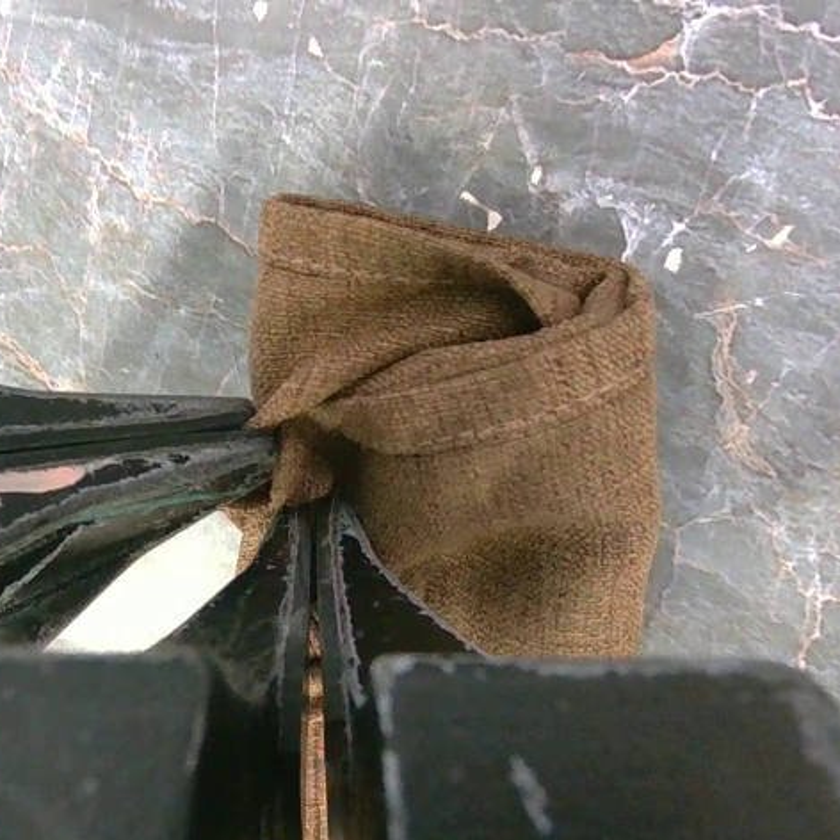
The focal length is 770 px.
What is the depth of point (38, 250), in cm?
18.2
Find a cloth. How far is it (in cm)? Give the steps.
Pixel: (452, 342)
Edge pixels: (258, 411), (656, 451)
Size in pixels = √((656 - 258)² + (451 - 411)²) = 400 px
True size ≈ 6.6 cm
Depth = focal length × true size / size in pixels = 770 × 6.6 / 400 = 12.7 cm
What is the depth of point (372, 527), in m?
0.134
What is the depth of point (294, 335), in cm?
13.4
